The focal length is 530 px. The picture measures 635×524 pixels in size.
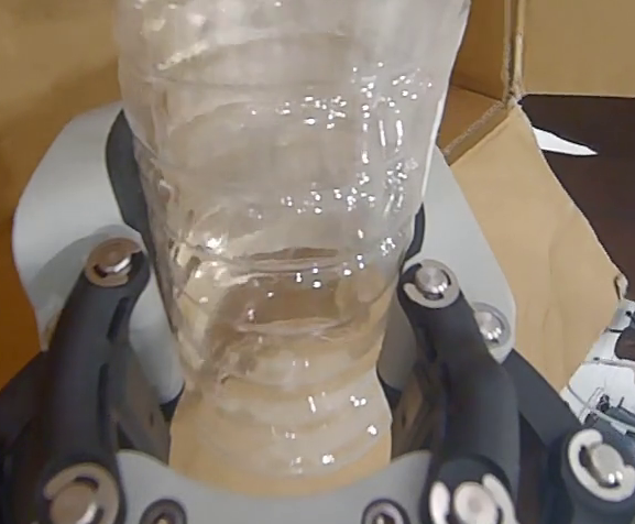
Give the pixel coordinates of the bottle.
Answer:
[288,10]

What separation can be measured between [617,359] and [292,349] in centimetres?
517.4

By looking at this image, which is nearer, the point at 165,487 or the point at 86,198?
the point at 165,487

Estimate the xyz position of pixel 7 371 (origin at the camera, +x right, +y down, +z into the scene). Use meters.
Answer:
(-0.120, 0.043, 0.205)

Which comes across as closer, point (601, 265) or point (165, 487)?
point (165, 487)

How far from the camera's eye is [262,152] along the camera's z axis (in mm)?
87

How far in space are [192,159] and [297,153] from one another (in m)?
0.02

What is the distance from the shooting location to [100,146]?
0.11 m

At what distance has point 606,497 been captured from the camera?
0.08 meters

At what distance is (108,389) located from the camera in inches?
3.07

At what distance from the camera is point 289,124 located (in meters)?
0.09

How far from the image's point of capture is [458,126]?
0.849ft

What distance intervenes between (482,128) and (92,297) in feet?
0.73

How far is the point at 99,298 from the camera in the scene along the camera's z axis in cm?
8.7

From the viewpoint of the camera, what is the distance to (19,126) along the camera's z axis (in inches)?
9.89

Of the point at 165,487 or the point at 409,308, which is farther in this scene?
the point at 409,308

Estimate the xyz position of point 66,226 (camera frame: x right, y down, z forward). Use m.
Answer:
(-0.048, -0.006, 0.099)
